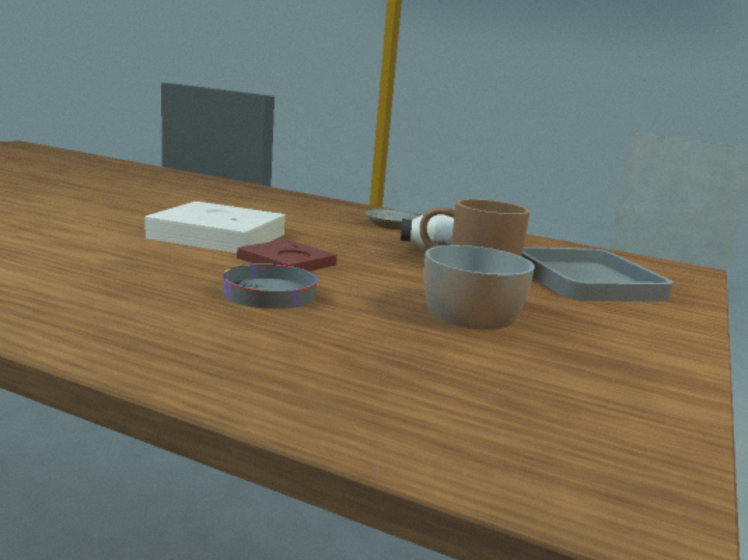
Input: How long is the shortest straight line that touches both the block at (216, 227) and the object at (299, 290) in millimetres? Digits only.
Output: 103
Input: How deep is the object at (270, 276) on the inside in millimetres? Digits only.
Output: 15
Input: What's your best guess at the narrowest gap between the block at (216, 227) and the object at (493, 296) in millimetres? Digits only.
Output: 242
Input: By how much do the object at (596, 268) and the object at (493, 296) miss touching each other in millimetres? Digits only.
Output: 97
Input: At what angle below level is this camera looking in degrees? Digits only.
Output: 16
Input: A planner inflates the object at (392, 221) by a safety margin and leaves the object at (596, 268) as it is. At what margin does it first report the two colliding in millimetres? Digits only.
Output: 185
